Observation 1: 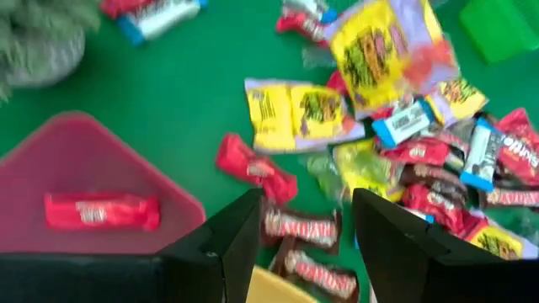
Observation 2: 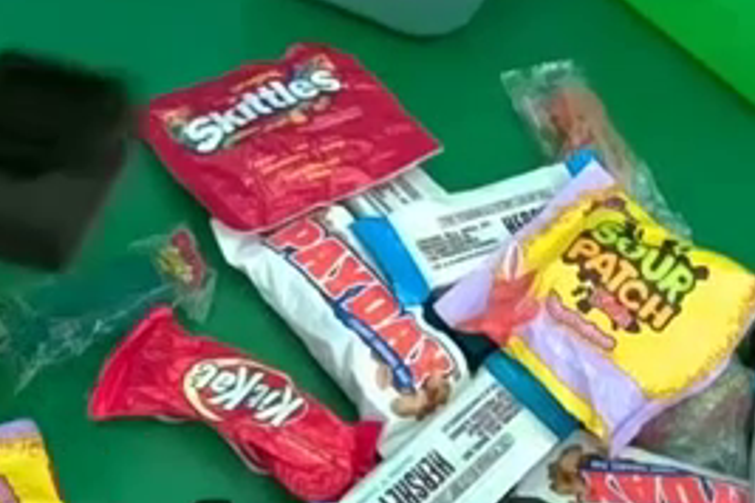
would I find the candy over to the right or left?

left

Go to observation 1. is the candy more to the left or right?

left

